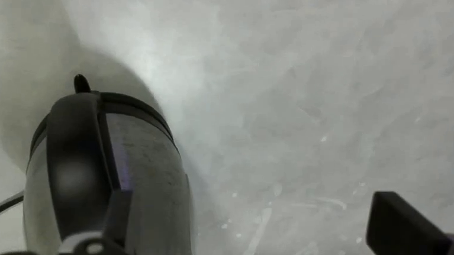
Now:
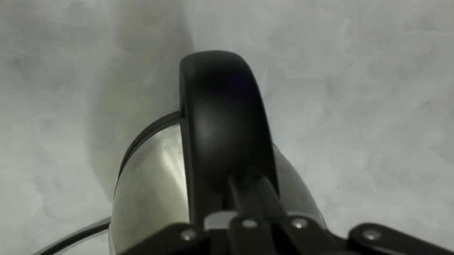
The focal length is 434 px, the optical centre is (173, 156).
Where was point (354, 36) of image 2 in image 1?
[225, 20]
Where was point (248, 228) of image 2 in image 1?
on the gripper
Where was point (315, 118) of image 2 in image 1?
[197, 91]
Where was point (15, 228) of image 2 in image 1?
out of view
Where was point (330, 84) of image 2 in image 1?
[207, 62]
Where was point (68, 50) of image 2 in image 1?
out of view
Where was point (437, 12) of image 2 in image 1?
out of view
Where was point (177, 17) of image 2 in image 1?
[59, 16]
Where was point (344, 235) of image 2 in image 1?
[230, 179]
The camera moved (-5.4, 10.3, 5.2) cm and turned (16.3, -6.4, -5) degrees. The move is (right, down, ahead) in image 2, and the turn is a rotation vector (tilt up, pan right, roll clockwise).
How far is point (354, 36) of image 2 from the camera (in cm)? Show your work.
Match in image 1: (225, 20)
Lens distortion: small
Without the rotation = (225, 20) rotated by (-16.3, 6.4, 5) degrees = (278, 153)
Disparity in y = 153 - 36 = 117 px
Pixels from centre = 153 - 156 = -3 px
Depth = (focal length · move down - pixels from centre · move ahead) / disparity = (434 · 10.3 - (-3) · 5.2) / 117 = (4470.2 - (-15.6)) / 117 = 4485.8 / 117 = 38.3 cm
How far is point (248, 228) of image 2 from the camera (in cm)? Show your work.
Match in image 1: it moves with the camera, so can't triangulate
Estimated depth ≈ 12.5 cm
